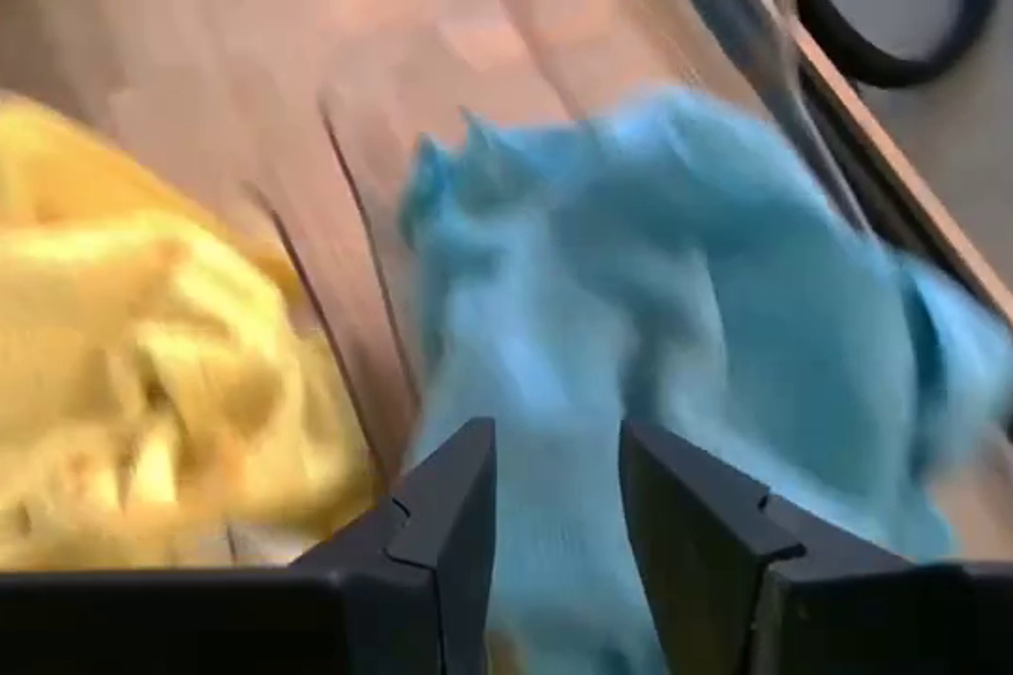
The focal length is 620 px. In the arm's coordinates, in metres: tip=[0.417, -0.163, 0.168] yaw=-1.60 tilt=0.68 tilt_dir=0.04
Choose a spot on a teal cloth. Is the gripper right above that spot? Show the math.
Teal cloth: pixel (603, 214)
Spot straight below the gripper: (553, 506)
Error right in the image ≈ 0.017 m
Error up in the image ≈ 0.088 m
Image right, in the arm's axes = (cos(yaw), sin(yaw)) = (cos(-1.60), sin(-1.60)) = (-0.029, -1.000)
Image up, in the arm's axes = (-sin(yaw), cos(yaw)) = (1.000, -0.029)
Move = error right * image right + error up * image up = 0.017 * (-0.029, -1.000) + 0.088 * (1.000, -0.029) = (0.088, -0.020) m
New position = tip + move = (0.417, -0.163) + (0.088, -0.020) = (0.505, -0.183) m
Distance to move = sqrt(0.088^2 + (-0.020)^2) = 0.090 m
Lined up (within 0.02 m)? 0.090 >= 0.02, so no
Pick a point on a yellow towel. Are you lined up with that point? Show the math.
Yellow towel: pixel (60, 321)
Spot straight below the gripper: (553, 506)
Error right in the image ≈ -0.151 m
Error up in the image ≈ 0.048 m
Image right, in the arm's axes = (cos(yaw), sin(yaw)) = (cos(-1.60), sin(-1.60)) = (-0.029, -1.000)
Image up, in the arm's axes = (-sin(yaw), cos(yaw)) = (1.000, -0.029)
Move = error right * image right + error up * image up = -0.151 * (-0.029, -1.000) + 0.048 * (1.000, -0.029) = (0.052, 0.150) m
New position = tip + move = (0.417, -0.163) + (0.052, 0.150) = (0.469, -0.013) m
Distance to move = sqrt(0.052^2 + 0.150^2) = 0.159 m
Lined up (within 0.02 m)? 0.159 >= 0.02, so no
